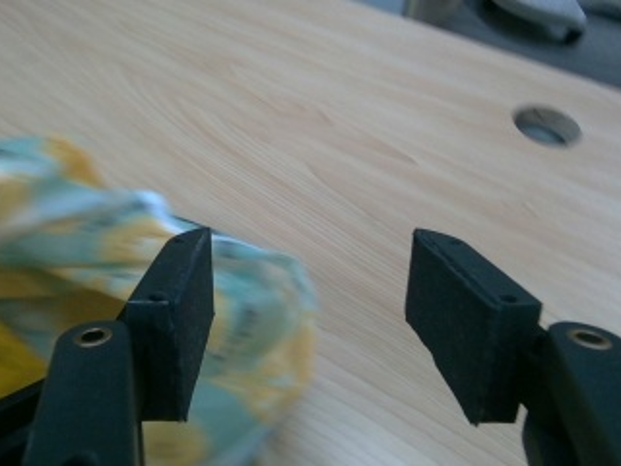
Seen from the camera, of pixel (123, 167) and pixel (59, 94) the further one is pixel (59, 94).
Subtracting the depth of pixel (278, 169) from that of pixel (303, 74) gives seven centimetres.
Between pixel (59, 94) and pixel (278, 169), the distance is twenty centimetres.
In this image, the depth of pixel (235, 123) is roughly thirty-two centimetres.
